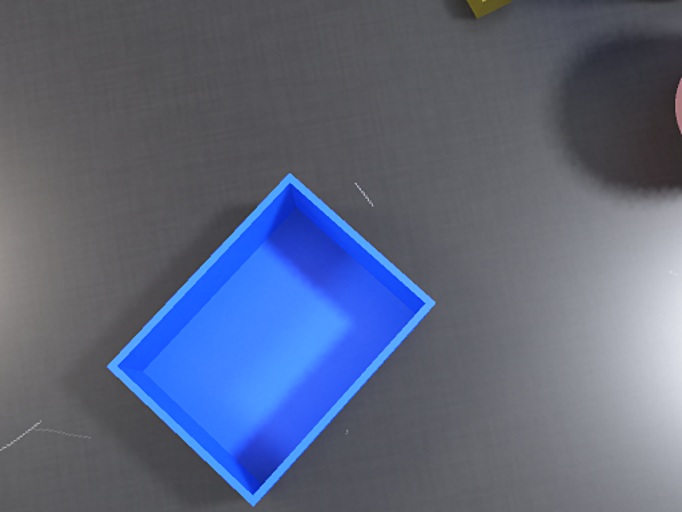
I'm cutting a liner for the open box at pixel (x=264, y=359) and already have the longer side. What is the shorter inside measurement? approx. 6.6 cm
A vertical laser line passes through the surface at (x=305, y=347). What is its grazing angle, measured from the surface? approx. 90°
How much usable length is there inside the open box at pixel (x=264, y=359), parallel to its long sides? approx. 9.0 cm
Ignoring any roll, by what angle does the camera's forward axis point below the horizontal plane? approx. 80°
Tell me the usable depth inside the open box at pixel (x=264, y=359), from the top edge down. approx. 4.1 cm
